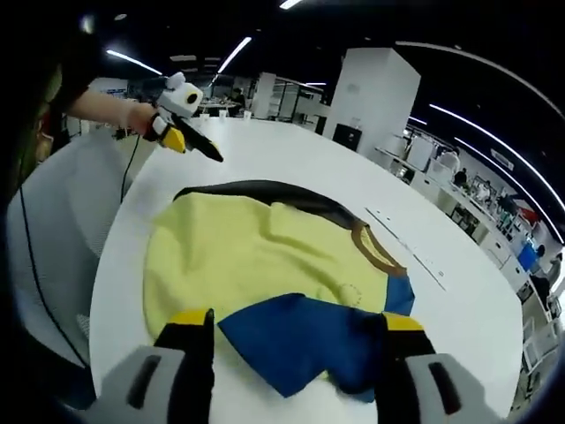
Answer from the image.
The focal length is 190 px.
Which has the lower depth value, the blue sleeve at (x=313, y=344) or the surface at (x=320, y=248)?
Answer:
blue sleeve at (x=313, y=344)
So how much further back is the surface at (x=356, y=104) than the garment at (x=255, y=283), then (cm)? Digits only.
Answer:
217.7
Please report the distance between the lens and the surface at (x=376, y=310). Use cm. Digits only.
Answer:
20.5
Quick check: how far is the garment at (x=255, y=283) from the surface at (x=279, y=357) (cm)? Digits only.
Answer:
9.5
Along the viewing direction, how far away is the surface at (x=305, y=100) (cm)? Digits only.
Answer:
487.8
